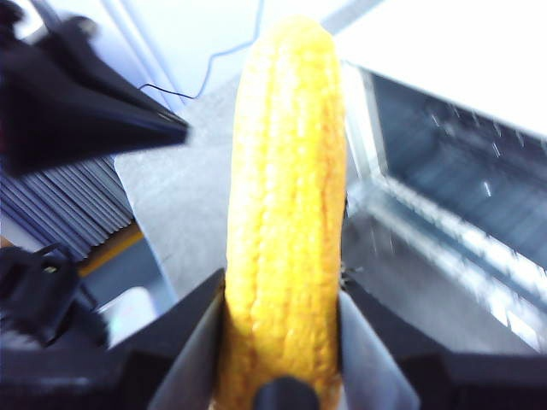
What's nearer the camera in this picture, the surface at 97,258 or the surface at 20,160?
That's the surface at 20,160.
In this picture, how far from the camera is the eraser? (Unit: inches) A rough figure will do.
I can't find the eraser in this picture.
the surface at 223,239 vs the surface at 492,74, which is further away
It's the surface at 223,239.
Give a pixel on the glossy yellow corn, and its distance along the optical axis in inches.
286,214, 4 inches
